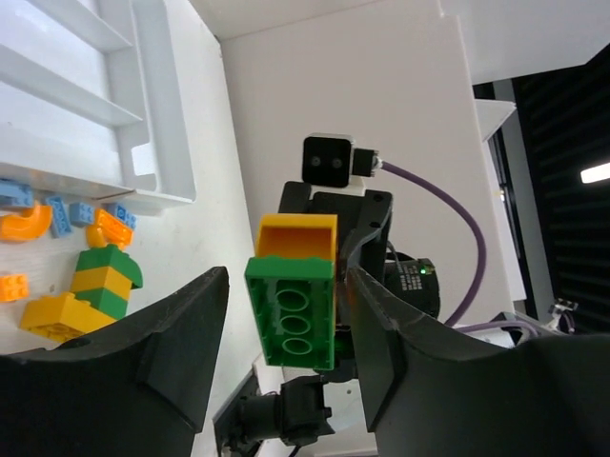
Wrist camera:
### With columns numbered from the left edge, is the column shift that would bring the white tray at <91, 119> to the centre positive or negative?
Positive

### If the gripper must move toward the green lego at <109, 256>, should it shift left or right in this view?
Left

### Considering only the green lego at <109, 256> and the yellow lego at <287, 235>, is the yellow lego at <287, 235> in the foreground or the background?
The foreground

### If pixel size alone were used to judge real size, would that method underestimate or overestimate the green brick at <291, 289> relative to the green lego at <109, 256>?
Overestimate

### After rotating the photo 90 degrees clockwise, is the yellow lego at <287, 235> lower or higher than the green lego at <109, 256>?
Lower

